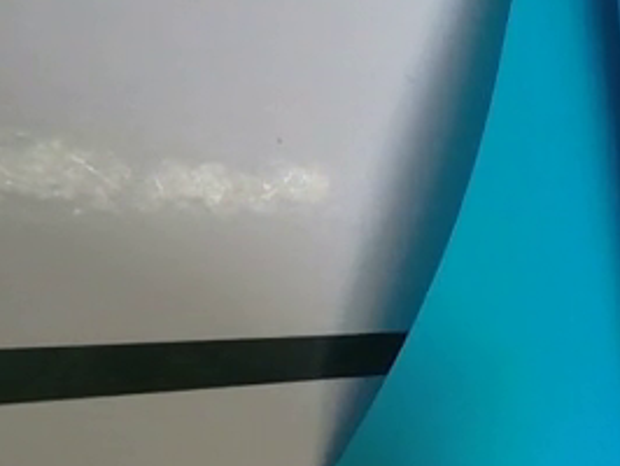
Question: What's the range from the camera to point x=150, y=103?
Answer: 6.9 centimeters

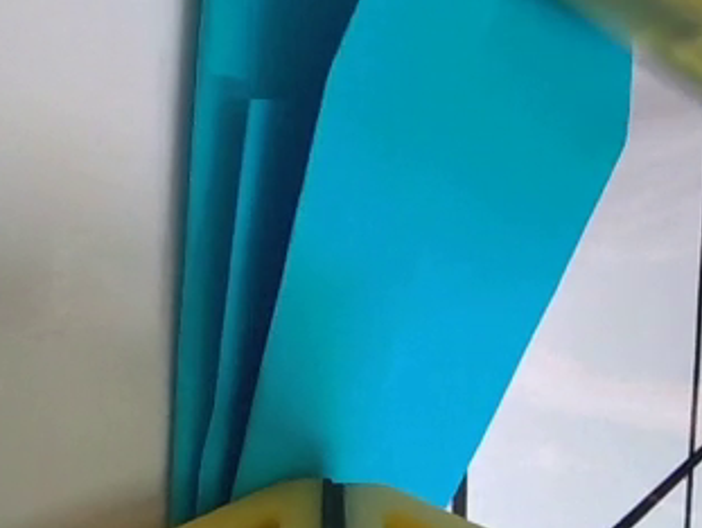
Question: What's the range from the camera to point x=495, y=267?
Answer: 11.3 centimeters

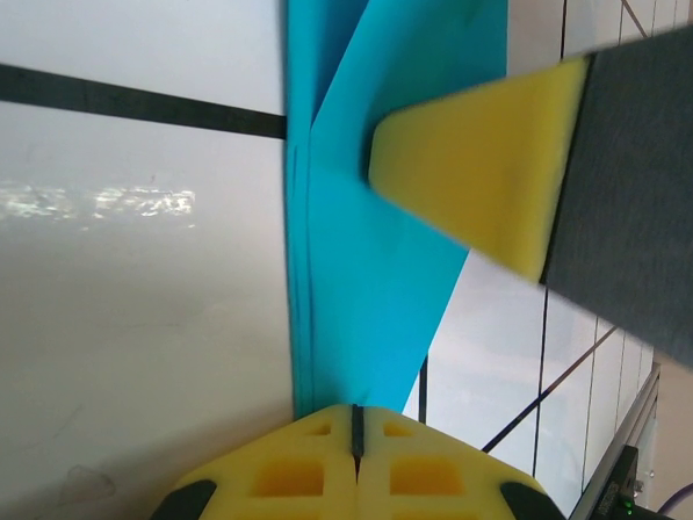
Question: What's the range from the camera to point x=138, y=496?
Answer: 6.6 centimeters

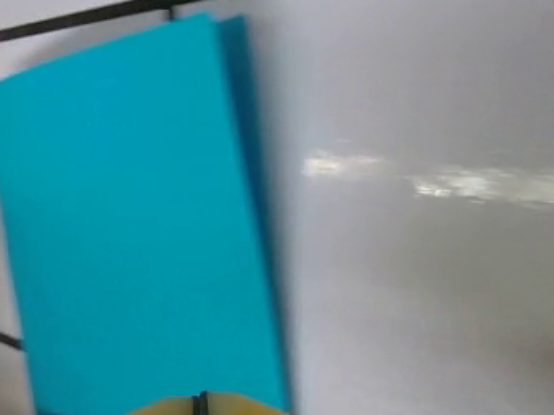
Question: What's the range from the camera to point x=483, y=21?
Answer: 10.7 centimeters

